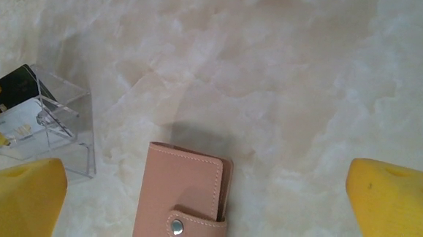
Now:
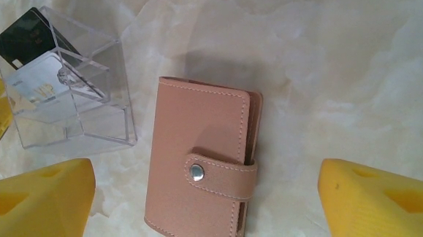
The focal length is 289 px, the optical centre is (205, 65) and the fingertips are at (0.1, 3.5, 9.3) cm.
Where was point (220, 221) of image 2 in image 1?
out of view
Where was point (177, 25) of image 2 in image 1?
[166, 98]
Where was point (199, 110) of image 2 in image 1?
[181, 173]
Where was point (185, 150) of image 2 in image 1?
[168, 207]
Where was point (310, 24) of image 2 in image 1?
[269, 109]
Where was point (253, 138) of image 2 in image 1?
[224, 198]
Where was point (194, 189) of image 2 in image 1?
out of view
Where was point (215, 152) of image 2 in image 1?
[193, 210]
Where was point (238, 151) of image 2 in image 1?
[212, 209]
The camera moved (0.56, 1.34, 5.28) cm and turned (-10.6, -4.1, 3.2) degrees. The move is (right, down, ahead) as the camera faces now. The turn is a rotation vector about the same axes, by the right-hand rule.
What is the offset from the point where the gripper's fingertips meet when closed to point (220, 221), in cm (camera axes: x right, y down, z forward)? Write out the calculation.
Match in image 1: out of view, so can't triangulate
Depth ≈ 17.1 cm
Right of the camera ≈ 0.9 cm
Down from the camera ≈ 9.4 cm
Offset = (right, down, depth) - fingertips = (0.9, 9.4, 17.1) - (0.1, 3.5, 9.3) = (0.8, 5.9, 7.8) cm
Between the fingers? no
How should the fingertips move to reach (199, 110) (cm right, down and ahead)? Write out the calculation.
Match in image 1: (181, 173)
Lens distortion: small
With the camera's turn undone = (181, 173) rotated by (10.6, 4.1, -3.2) degrees = (207, 116)
Disparity in x = 207 - 199 = 8 px, too small to triangulate
Depth ≈ 17.7 cm
Right of the camera = (x - centre x) * depth / focal length = (199 - 205) * 17.7 / 289 = -0.4 cm
Down from the camera = (y - centre y) * depth / focal length = (110 - 65) * 17.7 / 289 = 2.8 cm
Offset = (right, down, depth) - fingertips = (-0.4, 2.8, 17.7) - (0.1, 3.5, 9.3) = (-0.5, -0.7, 8.4) cm
Between the fingers? no
